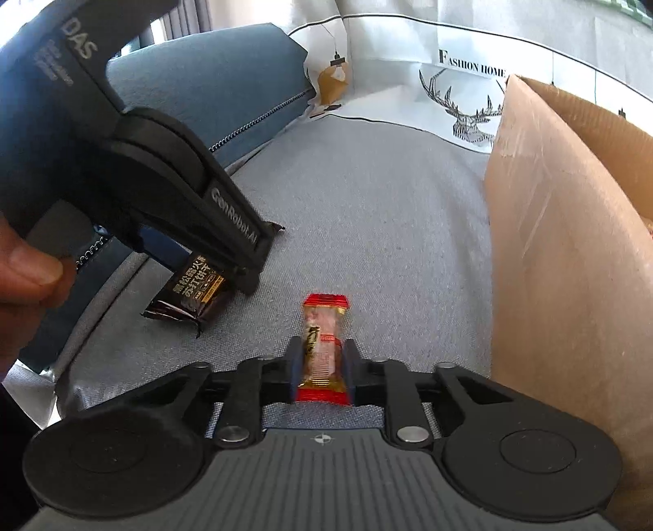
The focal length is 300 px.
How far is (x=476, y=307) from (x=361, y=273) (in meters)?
0.085

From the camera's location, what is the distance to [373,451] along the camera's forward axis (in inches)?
2.04

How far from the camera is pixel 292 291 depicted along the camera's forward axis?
0.674 ft

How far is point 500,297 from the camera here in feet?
0.586

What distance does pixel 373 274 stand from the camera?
0.701 ft

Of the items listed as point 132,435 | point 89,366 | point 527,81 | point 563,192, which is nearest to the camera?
point 132,435

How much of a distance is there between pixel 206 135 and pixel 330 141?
0.507 feet

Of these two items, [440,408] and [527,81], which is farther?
[527,81]

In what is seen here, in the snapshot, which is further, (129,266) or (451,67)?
(451,67)

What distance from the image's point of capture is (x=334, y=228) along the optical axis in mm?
248

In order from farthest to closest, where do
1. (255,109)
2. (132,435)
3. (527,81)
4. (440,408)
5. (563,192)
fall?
(255,109), (527,81), (563,192), (440,408), (132,435)

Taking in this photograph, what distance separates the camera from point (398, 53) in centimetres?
41.8

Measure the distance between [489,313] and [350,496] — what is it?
18.4cm

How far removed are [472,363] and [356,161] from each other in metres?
0.241

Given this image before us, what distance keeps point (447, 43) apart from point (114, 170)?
1.854 ft

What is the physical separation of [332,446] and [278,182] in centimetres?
28.3

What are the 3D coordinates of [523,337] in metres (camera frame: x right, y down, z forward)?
(0.101, 0.032, 0.127)

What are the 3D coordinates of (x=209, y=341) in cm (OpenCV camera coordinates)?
(-7.2, 4.3, 18.2)

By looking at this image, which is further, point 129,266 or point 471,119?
point 471,119

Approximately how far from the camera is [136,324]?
19.2cm

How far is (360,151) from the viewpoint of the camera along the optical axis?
332 mm

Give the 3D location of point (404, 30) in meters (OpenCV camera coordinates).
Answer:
(0.140, -0.420, 0.387)

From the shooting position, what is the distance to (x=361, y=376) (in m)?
0.092
